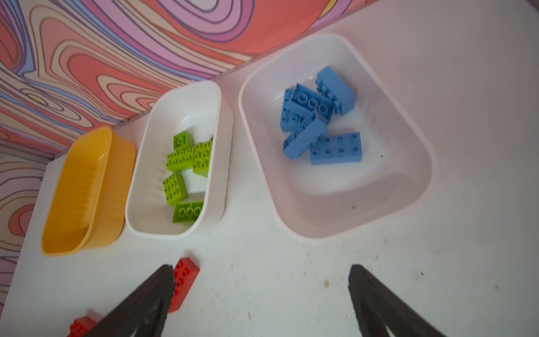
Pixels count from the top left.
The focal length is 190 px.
Tell me if the gripper is on the right or left side of the red lego at (186,270) as shown in the photo.
right
State whether the fingertips appear to the right or left of the lime green lego at (203,149) in the image.
right
With respect to the picture, does the lime green lego at (203,149) head down or up to reach the red lego at (186,270)?
down
With the blue brick at (335,149) as the goal, is the required motion of the lime green lego at (203,149) to the left or to the right in the image?
right
Along the gripper's pointing axis, does a displacement of 10 inches leave the fingertips short of the plane level with the blue brick at (335,149)? Reply YES or NO.
NO
The blue brick at (335,149) won't move. To reach it, does the red lego at (186,270) go up or down in the image?
up
